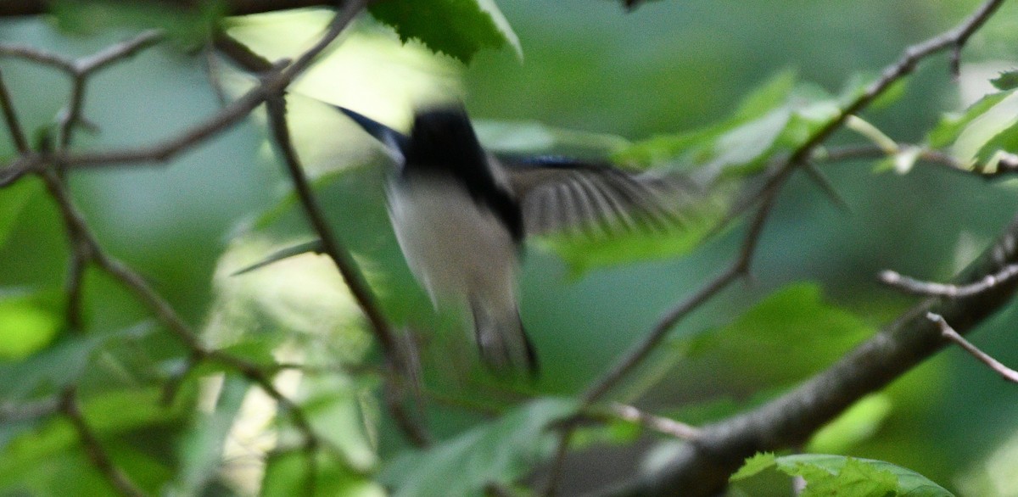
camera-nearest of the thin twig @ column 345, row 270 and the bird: the thin twig
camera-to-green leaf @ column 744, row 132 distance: 61.9 centimetres
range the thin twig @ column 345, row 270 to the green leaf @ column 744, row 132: 16.7 centimetres
